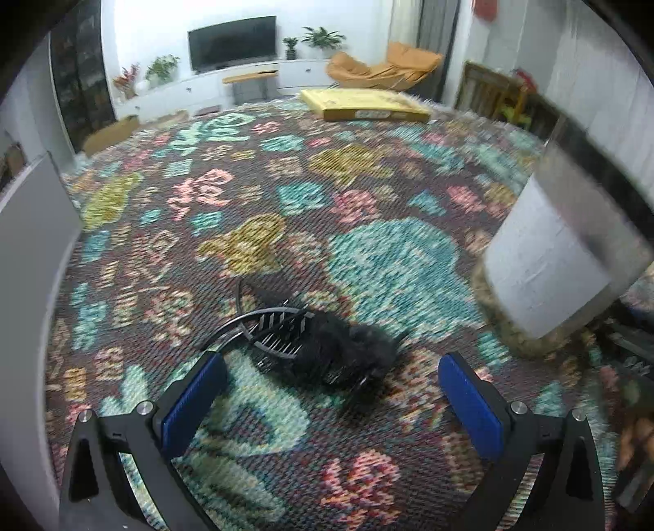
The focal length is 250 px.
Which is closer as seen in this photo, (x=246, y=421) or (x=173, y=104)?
(x=246, y=421)

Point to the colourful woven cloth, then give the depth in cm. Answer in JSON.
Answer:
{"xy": [368, 192], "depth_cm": 18.4}

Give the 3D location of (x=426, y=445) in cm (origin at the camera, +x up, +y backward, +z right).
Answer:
(-7.3, -8.8, 4.2)

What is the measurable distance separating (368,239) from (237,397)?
4.56 inches

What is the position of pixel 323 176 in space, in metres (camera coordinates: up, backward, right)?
(0.086, -0.194, -0.006)

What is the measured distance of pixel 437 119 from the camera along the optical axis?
1.111ft

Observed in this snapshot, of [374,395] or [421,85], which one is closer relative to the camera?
[374,395]

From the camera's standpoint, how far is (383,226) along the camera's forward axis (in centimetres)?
16.2

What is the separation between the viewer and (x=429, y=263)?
0.146 metres

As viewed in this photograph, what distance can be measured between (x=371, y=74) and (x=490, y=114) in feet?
3.453

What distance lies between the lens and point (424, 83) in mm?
1585

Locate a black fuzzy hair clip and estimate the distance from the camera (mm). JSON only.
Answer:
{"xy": [323, 347], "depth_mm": 95}

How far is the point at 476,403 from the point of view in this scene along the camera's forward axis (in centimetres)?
6.9

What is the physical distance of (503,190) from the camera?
0.221 metres

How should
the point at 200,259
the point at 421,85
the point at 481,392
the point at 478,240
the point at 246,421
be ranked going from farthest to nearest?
the point at 421,85 → the point at 478,240 → the point at 200,259 → the point at 246,421 → the point at 481,392

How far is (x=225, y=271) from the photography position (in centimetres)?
13.4

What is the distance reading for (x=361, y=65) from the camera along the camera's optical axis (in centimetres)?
140.9

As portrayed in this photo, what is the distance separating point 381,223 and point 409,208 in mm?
32

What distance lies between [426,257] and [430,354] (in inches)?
2.49
